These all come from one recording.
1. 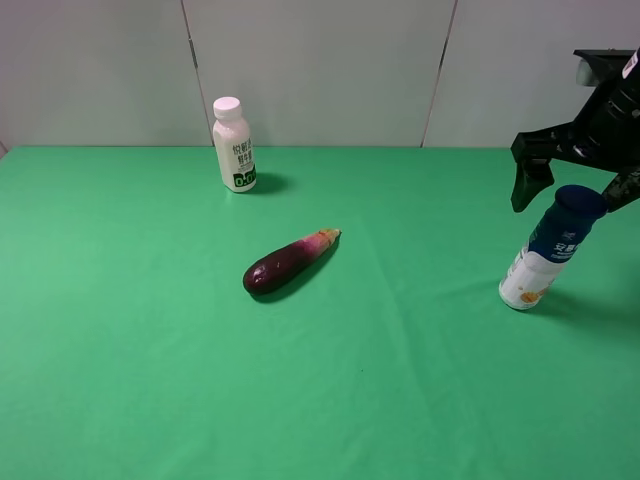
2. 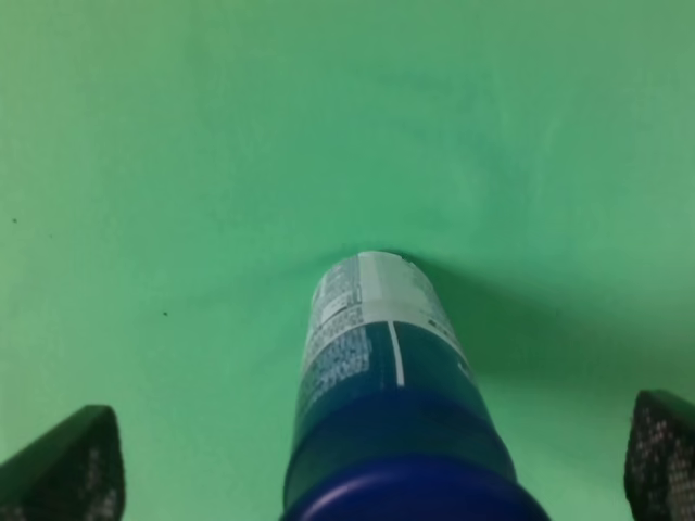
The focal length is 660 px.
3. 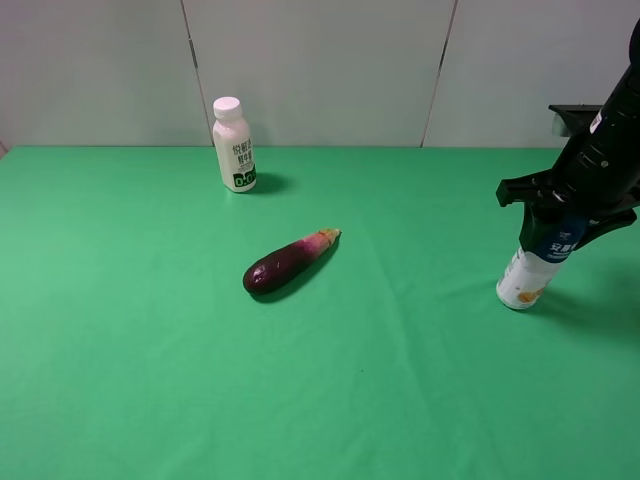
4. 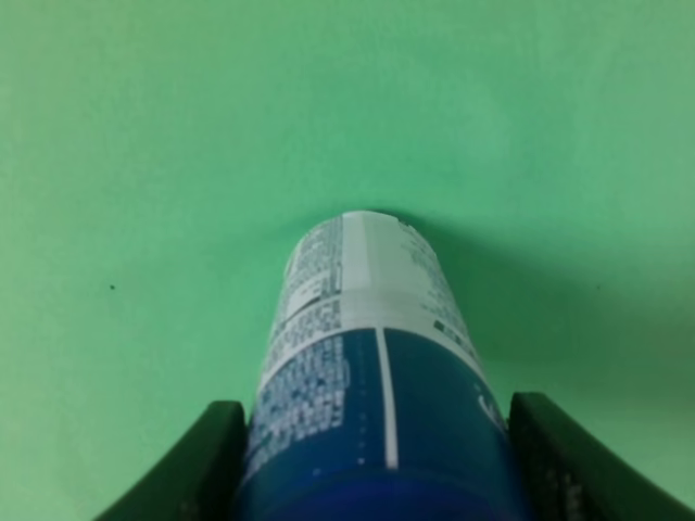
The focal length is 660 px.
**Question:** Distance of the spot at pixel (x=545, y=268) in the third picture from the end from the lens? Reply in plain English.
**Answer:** 27.8 cm.

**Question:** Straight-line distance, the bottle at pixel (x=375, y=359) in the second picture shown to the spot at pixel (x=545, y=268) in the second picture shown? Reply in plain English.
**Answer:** Roughly 15.9 cm in a straight line.

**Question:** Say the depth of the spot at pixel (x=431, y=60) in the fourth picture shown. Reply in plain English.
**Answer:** I'd estimate 21.2 cm.

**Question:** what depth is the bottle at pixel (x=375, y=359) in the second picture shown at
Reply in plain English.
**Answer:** The bottle at pixel (x=375, y=359) in the second picture shown sits about 14.0 cm away.

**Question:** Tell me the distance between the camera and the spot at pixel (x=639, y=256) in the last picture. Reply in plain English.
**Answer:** Close to 22.7 cm.

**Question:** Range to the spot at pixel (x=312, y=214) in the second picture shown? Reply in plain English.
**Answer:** 27.6 cm, roughly.

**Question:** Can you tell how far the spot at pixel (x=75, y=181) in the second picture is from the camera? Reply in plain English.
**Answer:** Close to 27.8 cm.

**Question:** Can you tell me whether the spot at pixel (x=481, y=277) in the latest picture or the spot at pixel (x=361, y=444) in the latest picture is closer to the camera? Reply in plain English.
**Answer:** the spot at pixel (x=361, y=444) in the latest picture

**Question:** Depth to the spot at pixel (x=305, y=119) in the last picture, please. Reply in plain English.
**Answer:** Estimated at 21.8 cm.

